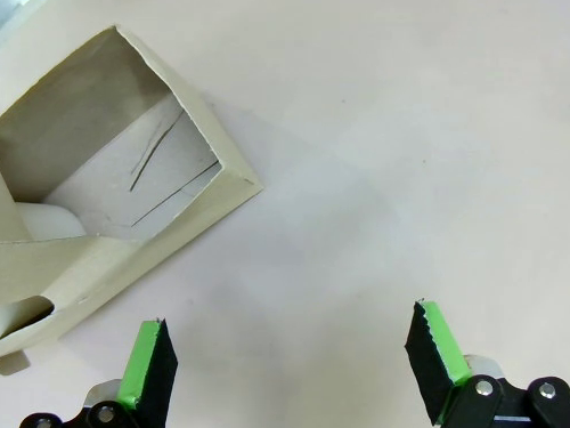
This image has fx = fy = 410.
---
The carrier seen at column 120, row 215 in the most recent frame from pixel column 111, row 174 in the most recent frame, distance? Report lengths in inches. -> Roughly 1.1 in.
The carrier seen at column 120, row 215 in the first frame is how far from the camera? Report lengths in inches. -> 9.9 in from the camera.
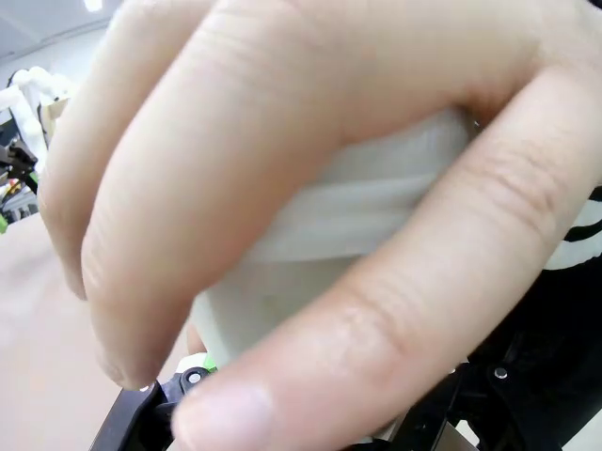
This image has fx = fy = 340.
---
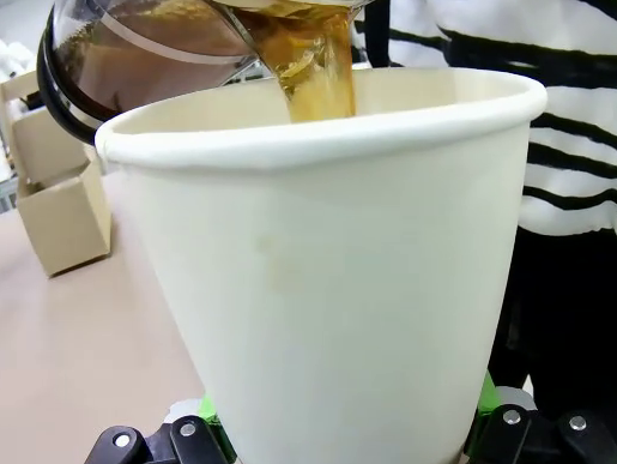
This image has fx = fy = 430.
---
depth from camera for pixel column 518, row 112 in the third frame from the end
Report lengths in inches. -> Roughly 9.1 in.
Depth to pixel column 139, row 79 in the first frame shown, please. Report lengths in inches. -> 8.4 in.
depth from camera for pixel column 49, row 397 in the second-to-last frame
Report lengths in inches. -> Its depth is about 7.9 in.
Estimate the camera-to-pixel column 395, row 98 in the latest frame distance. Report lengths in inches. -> The depth is 4.7 in.
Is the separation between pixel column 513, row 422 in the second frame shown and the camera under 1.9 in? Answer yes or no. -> no
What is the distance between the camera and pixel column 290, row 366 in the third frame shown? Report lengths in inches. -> It's about 2.7 in away.
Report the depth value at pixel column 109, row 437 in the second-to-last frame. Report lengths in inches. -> Roughly 2.7 in.
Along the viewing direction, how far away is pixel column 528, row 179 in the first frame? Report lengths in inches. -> 9.0 in from the camera.
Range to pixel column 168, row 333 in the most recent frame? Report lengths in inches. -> Somewhere near 12.2 in.
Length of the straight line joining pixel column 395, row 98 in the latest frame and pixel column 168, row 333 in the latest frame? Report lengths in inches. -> Around 10.2 in.
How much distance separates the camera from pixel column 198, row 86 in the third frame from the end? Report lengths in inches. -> The depth is 10.0 in.
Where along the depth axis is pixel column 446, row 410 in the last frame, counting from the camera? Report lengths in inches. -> Pixel column 446, row 410 in the last frame sits about 3.1 in away.
